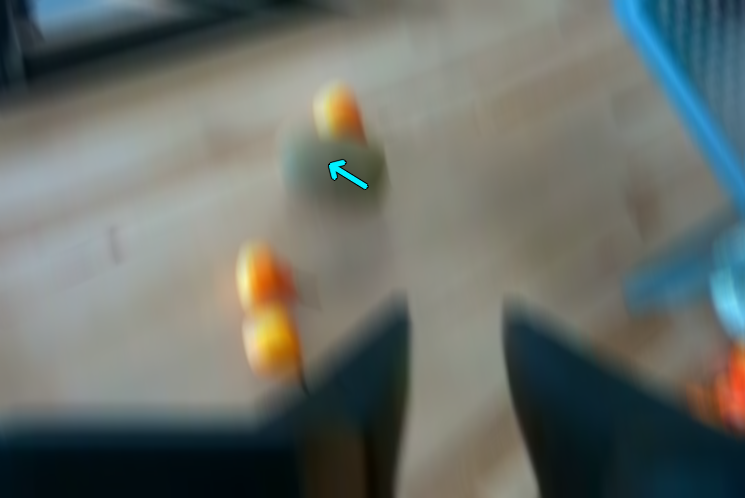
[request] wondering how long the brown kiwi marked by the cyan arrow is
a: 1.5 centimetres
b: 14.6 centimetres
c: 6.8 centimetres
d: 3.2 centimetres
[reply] c
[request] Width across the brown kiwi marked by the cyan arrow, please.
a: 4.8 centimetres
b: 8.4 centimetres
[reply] a
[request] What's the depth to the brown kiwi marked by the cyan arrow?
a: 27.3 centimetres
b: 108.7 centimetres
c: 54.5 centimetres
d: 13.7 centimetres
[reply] a
